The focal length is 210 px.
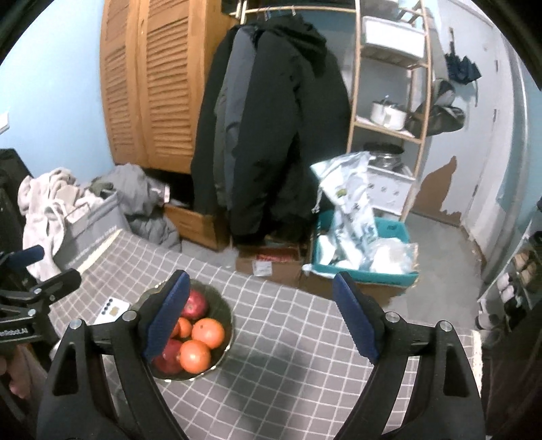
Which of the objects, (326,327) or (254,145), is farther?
(254,145)

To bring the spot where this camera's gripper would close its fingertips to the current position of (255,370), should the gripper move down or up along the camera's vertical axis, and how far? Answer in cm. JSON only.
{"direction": "down", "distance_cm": 23.9}

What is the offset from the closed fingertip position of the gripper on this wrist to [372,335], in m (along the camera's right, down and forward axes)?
(0.042, 0.009, -0.065)

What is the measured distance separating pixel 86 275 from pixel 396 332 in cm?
70.5

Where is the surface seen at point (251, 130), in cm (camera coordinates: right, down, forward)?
(-3.1, -24.8, 55.1)

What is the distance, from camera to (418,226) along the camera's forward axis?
4.243 ft

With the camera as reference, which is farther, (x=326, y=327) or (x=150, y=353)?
(x=326, y=327)

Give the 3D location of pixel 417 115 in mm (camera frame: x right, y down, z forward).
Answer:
(631, -421, 598)

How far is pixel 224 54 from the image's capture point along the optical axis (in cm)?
52.6

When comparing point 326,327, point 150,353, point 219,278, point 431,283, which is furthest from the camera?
point 431,283

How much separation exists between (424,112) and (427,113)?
0.012 meters

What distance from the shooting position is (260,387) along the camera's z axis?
0.282 m

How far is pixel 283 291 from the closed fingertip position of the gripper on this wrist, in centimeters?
35.4

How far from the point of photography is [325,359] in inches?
13.16

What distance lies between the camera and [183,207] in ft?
3.362

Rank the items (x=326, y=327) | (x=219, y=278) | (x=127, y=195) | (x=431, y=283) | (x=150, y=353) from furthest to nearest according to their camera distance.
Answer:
(x=431, y=283) → (x=127, y=195) → (x=219, y=278) → (x=326, y=327) → (x=150, y=353)

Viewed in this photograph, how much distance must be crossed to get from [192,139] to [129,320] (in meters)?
0.794

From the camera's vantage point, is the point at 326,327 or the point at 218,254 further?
the point at 218,254

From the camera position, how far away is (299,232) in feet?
3.368

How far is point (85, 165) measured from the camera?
852mm

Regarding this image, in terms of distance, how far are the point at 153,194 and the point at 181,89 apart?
500mm

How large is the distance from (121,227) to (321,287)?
716 mm

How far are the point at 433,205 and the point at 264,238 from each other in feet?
4.864

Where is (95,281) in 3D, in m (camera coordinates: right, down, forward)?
(-0.486, 0.181, 0.444)

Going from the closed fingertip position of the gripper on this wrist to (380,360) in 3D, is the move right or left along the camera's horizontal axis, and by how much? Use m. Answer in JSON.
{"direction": "right", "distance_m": 0.039}

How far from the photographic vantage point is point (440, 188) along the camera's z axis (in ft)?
4.021

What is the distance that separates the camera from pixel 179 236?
1.063 metres
